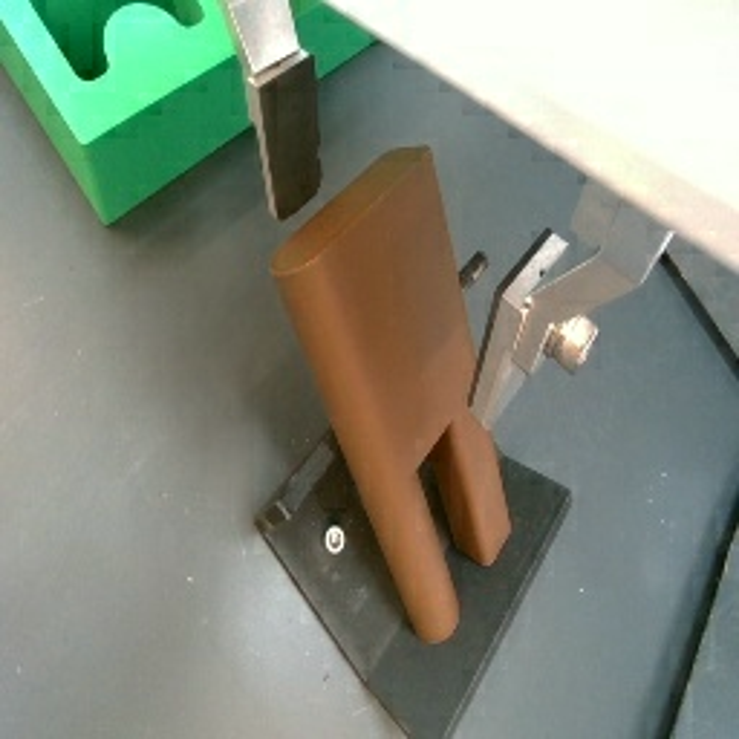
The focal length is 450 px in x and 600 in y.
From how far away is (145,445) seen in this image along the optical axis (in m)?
0.205

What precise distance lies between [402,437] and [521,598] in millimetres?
99

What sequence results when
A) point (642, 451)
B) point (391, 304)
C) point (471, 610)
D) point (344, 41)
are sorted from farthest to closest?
point (642, 451) → point (344, 41) → point (471, 610) → point (391, 304)

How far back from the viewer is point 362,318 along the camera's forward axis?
14.0cm

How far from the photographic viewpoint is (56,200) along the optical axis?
0.216 metres

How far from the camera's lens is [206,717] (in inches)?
7.46

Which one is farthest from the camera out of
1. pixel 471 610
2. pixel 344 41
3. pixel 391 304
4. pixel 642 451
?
pixel 642 451

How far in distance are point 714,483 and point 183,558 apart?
352 mm

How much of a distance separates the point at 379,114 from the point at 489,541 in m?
0.208

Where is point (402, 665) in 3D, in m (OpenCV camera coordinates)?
(0.019, 0.102, 0.206)

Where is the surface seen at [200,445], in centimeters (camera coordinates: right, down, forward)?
(-7.6, 2.7, 21.3)

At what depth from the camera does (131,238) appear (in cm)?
22.4

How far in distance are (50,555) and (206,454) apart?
0.223 ft

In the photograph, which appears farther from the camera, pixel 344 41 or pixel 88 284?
pixel 344 41

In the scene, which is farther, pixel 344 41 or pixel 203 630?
pixel 344 41

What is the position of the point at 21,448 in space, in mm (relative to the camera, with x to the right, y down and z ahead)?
(-144, 25, 190)

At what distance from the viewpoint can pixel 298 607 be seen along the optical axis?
211 mm

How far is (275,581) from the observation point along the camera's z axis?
0.690 feet

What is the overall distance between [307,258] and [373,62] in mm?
219

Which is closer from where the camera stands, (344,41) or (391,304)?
(391,304)

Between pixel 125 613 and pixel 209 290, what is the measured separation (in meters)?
0.118

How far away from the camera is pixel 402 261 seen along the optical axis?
5.78 inches

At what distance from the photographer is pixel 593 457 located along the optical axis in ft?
0.944
